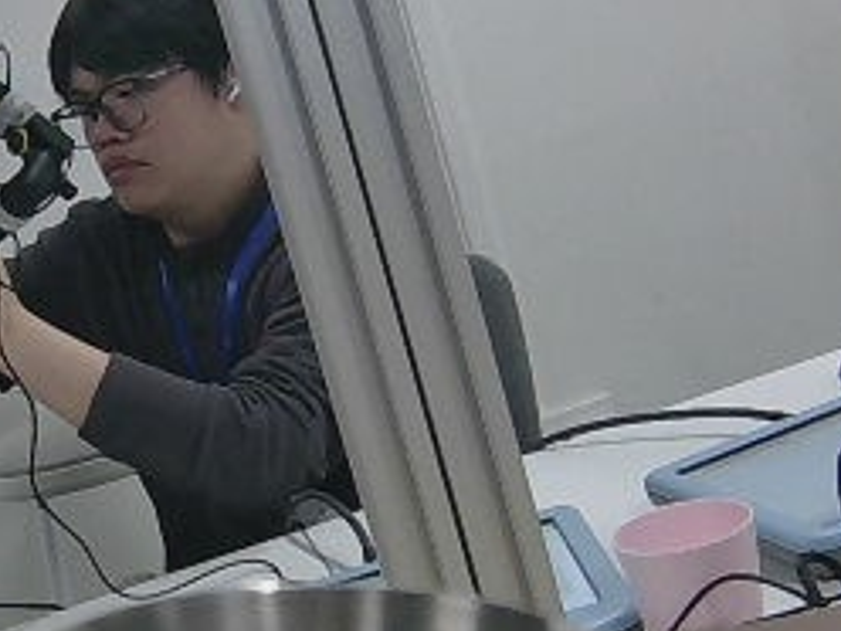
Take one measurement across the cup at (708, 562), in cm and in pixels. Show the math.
True span ≈ 6.6 cm
Edge pixels: (629, 578), (756, 553)
Span in pixels = √((756 - 629)² + (578 - 553)²) = 129 px
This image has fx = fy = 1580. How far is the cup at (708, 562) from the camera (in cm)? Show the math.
Depth = focal length · true span / span in pixels = 1580 · 6.6 / 129 = 80.8 cm
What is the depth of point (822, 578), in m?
0.943
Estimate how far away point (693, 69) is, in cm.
258.7
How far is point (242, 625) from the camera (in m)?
0.296
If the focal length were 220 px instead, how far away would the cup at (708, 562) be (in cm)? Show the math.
Depth = focal length · true span / span in pixels = 220 · 6.6 / 129 = 11.3 cm
